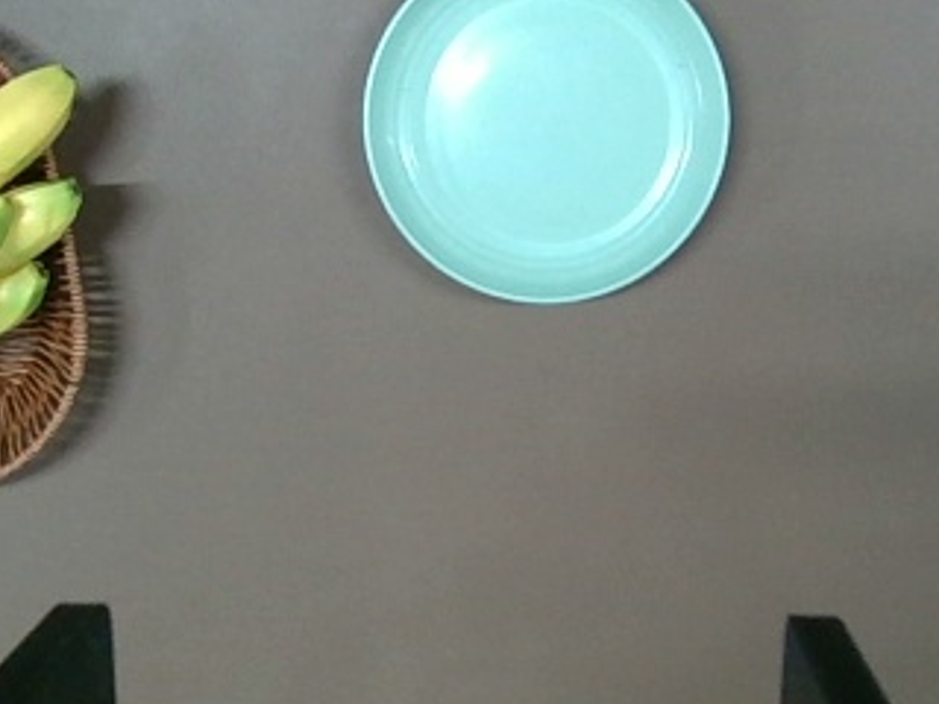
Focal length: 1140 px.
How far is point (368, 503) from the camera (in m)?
0.674
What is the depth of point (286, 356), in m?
0.664
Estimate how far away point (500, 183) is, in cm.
64.0
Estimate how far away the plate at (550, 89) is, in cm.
62.0
